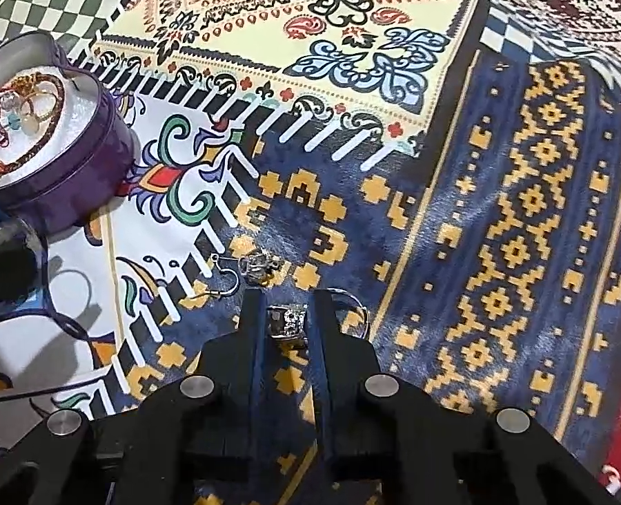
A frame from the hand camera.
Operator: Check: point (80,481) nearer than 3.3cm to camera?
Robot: No.
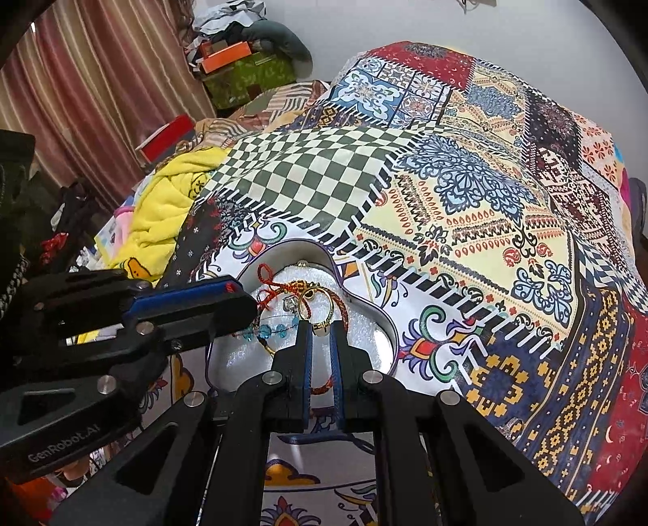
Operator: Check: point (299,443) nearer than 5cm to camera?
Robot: No.
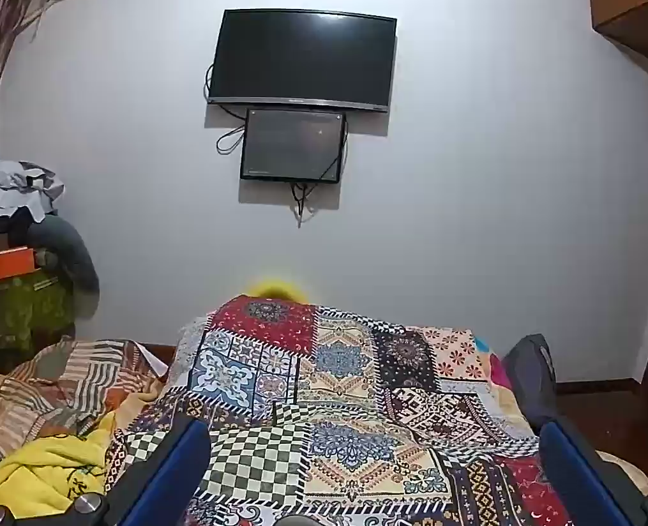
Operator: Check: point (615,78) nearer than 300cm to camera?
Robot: Yes.
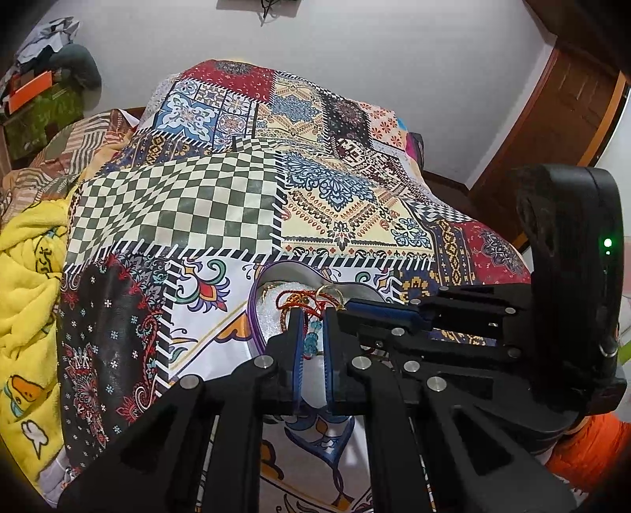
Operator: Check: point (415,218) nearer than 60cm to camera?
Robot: Yes.
